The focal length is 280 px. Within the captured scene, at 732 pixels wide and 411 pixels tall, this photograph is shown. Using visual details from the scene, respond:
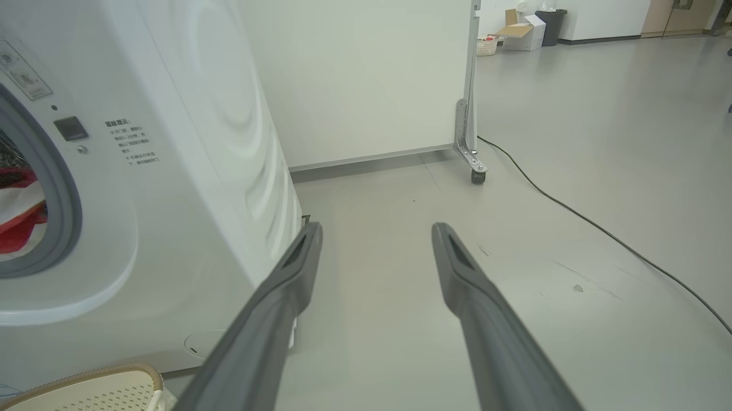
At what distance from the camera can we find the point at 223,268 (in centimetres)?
36.4

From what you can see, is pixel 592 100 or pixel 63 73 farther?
pixel 592 100

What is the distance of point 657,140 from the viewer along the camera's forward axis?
3.262 feet

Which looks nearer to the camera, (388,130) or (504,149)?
(388,130)

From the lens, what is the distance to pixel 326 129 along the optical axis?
88.3cm

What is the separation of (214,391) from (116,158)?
0.301 meters

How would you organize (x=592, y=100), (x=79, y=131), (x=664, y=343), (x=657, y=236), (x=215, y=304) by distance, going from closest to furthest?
(x=79, y=131)
(x=215, y=304)
(x=664, y=343)
(x=657, y=236)
(x=592, y=100)

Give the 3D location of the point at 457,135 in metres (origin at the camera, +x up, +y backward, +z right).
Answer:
(0.311, -0.949, 0.328)

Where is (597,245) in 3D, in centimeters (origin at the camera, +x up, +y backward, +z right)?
(-4.6, -65.0, 56.6)

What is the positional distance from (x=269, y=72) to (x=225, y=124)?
19.39 inches

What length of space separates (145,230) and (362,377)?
0.405 meters

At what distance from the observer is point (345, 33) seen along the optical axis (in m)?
0.738

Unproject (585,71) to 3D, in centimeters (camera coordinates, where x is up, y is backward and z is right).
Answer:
(104.2, -179.9, 150.4)

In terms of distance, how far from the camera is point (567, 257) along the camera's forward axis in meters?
0.637

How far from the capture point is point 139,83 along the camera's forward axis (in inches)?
8.87

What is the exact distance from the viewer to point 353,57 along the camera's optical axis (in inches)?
30.42

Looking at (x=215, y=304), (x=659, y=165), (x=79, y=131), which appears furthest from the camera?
(x=659, y=165)

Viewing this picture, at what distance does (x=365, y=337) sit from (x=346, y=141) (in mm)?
619

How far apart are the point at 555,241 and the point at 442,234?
727mm

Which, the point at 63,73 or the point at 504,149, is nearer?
the point at 63,73

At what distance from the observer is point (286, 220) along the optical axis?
25.14 inches

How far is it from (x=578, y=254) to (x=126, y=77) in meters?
0.833

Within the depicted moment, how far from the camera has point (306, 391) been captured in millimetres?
490
